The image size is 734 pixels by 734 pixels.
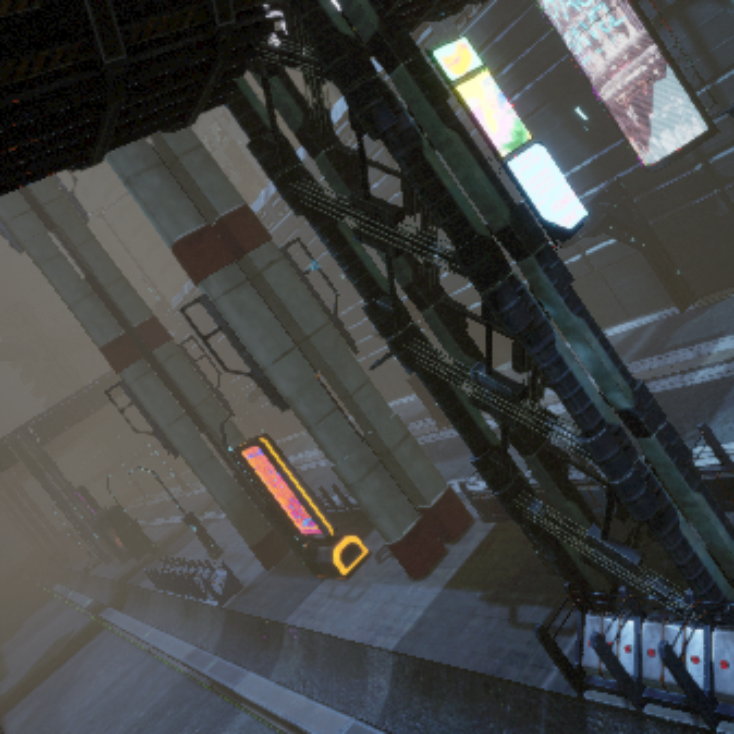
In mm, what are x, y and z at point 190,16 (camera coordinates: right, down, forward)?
(-1849, -3754, 7316)

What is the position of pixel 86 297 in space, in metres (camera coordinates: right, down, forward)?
(-9.81, -2.69, 26.25)

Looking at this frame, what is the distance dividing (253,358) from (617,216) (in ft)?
39.6

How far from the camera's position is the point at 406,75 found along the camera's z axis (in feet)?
28.3

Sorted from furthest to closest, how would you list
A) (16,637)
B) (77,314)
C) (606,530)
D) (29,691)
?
1. (16,637)
2. (29,691)
3. (77,314)
4. (606,530)

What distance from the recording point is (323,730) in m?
16.1

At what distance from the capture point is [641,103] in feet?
64.2

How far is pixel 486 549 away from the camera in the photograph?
17.1 meters

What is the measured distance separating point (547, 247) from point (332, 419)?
9.70 m

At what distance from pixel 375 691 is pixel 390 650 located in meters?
1.25

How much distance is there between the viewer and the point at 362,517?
2437cm

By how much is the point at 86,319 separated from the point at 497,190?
20730mm

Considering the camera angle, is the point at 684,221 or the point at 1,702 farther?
the point at 1,702

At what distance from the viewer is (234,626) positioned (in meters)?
26.6

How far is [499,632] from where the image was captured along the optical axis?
1384 cm

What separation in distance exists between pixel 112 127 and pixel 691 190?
17.7 m

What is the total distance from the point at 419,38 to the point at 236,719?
22889 millimetres

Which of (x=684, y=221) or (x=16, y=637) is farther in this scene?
(x=16, y=637)

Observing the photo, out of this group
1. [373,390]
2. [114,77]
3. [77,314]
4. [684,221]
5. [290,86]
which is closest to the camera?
[114,77]

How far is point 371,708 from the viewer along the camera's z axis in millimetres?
16624

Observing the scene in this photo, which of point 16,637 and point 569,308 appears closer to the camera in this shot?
point 569,308

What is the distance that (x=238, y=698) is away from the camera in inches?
869

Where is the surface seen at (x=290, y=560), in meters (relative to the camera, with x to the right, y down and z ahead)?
(-2.57, 6.86, 27.10)
